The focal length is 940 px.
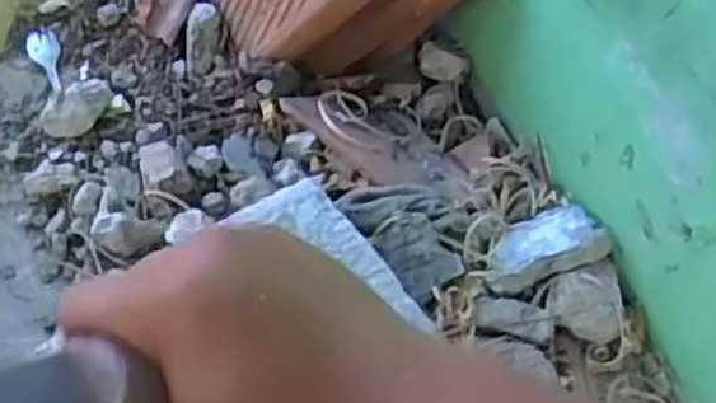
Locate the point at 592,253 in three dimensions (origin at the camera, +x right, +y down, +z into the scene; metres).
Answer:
(0.205, 0.045, 0.870)

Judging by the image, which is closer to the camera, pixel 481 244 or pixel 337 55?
pixel 481 244

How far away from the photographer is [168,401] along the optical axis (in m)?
0.30

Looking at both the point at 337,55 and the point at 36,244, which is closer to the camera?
the point at 36,244

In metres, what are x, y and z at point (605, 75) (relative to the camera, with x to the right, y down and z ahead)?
(0.212, -0.110, 0.843)

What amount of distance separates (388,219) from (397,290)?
0.318ft

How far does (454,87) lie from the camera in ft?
3.42

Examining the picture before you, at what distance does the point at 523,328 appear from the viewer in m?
0.86

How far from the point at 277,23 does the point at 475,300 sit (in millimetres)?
361

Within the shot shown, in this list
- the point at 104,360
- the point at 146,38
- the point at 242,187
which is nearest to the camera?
the point at 104,360

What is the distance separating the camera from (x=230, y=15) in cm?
104.5

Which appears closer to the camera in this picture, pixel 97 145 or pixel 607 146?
pixel 607 146

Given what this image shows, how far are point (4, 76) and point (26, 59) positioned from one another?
0.03 meters

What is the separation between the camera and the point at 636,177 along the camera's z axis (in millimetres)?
837

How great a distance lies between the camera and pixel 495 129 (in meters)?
1.02

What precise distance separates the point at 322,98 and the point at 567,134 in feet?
0.84

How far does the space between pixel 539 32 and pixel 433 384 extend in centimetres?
67.0

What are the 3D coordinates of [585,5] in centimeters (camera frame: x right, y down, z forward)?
(19.7, -17.2, 84.7)

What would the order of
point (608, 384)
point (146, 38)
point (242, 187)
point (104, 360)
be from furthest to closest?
point (146, 38)
point (242, 187)
point (608, 384)
point (104, 360)

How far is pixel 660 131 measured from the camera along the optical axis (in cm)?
79.4

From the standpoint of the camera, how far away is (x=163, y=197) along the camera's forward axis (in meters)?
0.93

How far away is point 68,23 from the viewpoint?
1065 millimetres

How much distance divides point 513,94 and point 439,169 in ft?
0.36
